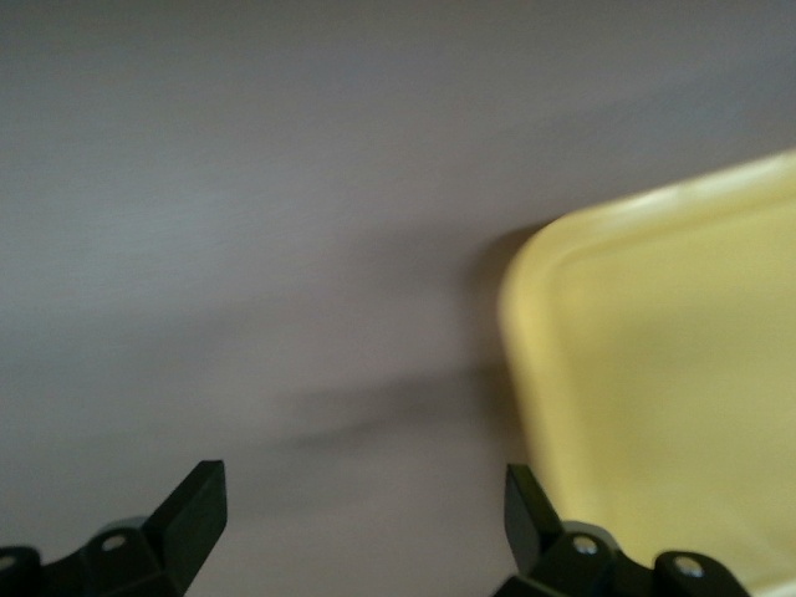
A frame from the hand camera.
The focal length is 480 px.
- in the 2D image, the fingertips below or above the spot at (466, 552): above
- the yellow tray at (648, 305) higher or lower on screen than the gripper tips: higher
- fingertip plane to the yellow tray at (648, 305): 2.8 inches
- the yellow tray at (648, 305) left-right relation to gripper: right
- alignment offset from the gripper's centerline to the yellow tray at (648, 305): right 5.1 inches; up 1.9 inches
